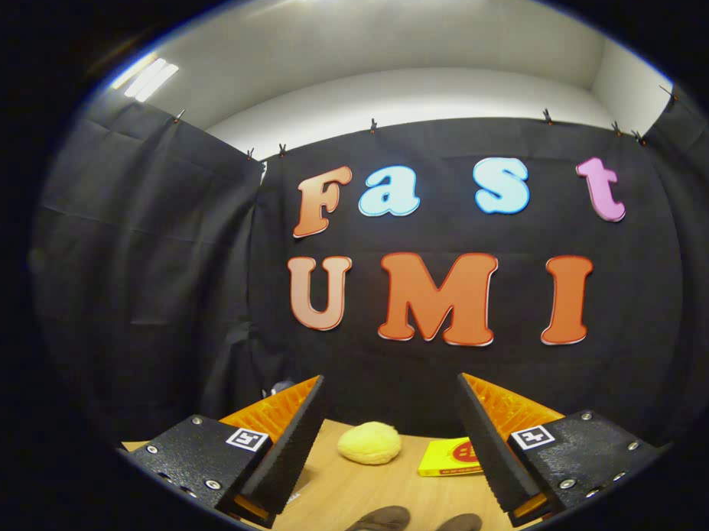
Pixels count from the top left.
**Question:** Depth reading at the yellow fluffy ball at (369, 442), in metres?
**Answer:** ~0.479 meters

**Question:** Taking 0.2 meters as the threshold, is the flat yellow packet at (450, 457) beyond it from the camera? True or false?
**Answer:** true

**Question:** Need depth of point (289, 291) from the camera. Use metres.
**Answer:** ~1.106 meters

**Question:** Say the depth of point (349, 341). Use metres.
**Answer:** ~0.898 meters

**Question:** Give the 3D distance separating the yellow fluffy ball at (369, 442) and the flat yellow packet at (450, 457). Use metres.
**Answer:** ~0.212 meters

